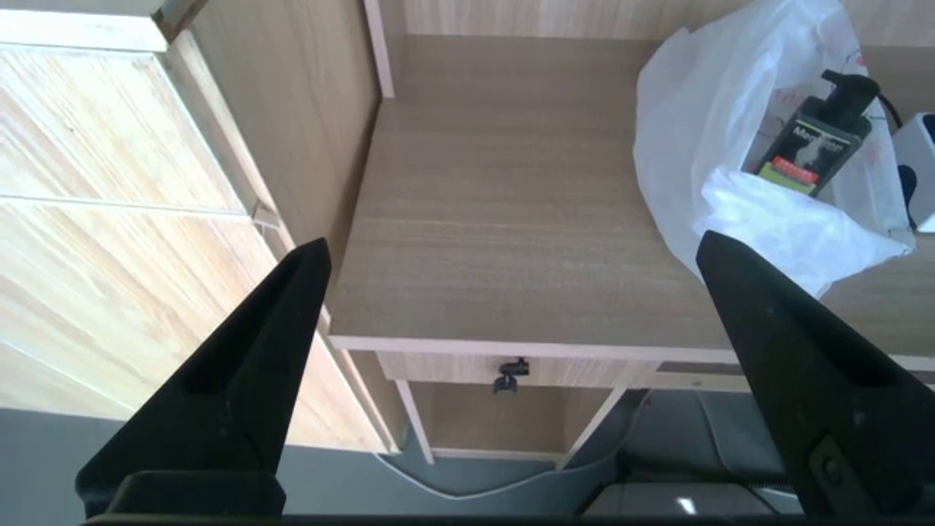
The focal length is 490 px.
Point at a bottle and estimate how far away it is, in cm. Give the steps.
Pixel: (826, 130)
Endpoints: (796, 113), (852, 154)
Apparent size = √((852 - 796)² + (154 - 113)²) = 69 px
Real size ≈ 6.1 cm
Distance = focal length · real size / apparent size = 490 · 6.1 / 69 = 43.3 cm
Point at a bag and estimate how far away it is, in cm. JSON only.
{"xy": [732, 73], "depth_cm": 39.6}
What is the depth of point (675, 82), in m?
0.487
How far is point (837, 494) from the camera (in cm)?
8.1
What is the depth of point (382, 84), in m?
0.574
